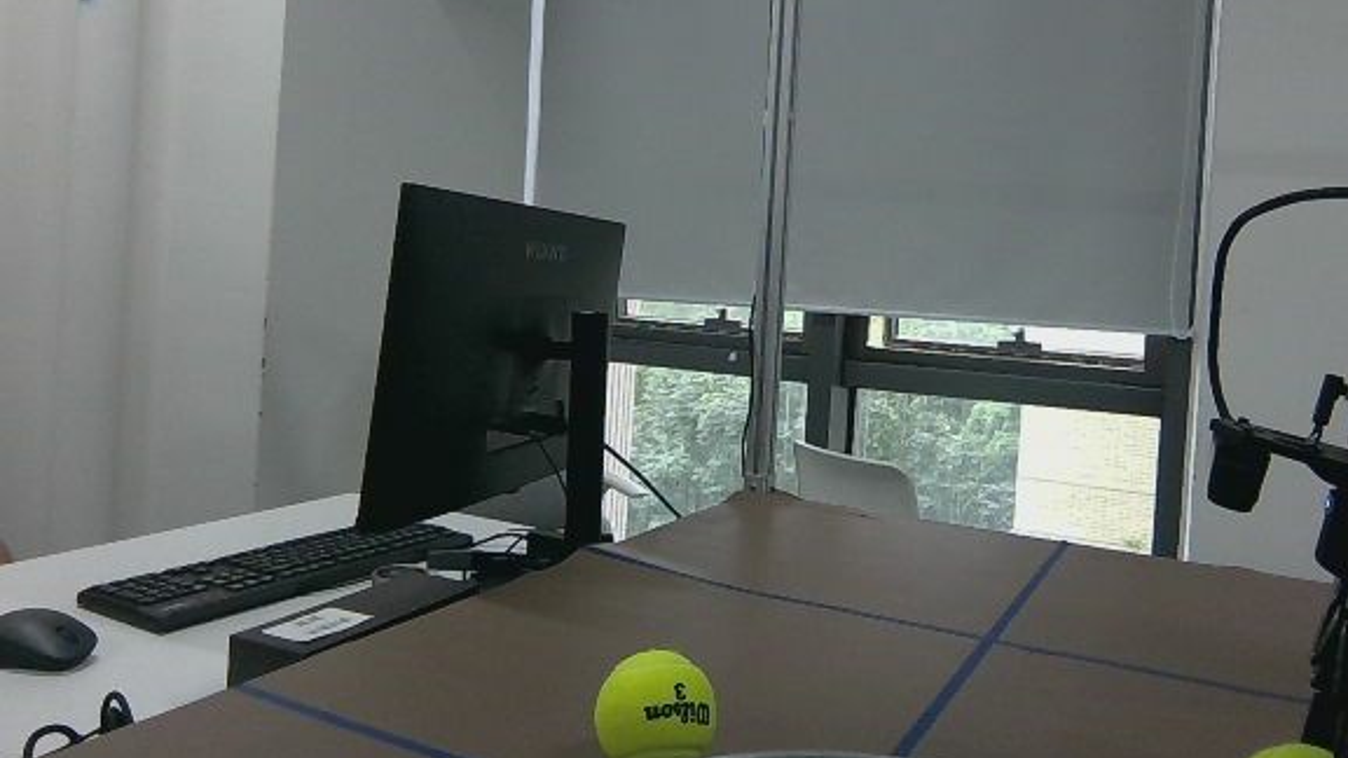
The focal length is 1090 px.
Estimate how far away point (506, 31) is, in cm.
282.9
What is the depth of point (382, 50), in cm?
242.2
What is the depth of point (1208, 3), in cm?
234.0
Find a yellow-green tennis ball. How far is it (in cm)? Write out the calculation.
Location: (658, 707)
Edge pixels: (594, 724), (712, 694)
Apparent size = √((712 − 594)² + (724 − 694)²) = 122 px
Real size ≈ 6.7 cm
Distance = focal length × real size / apparent size = 1090 × 6.7 / 122 = 59.9 cm
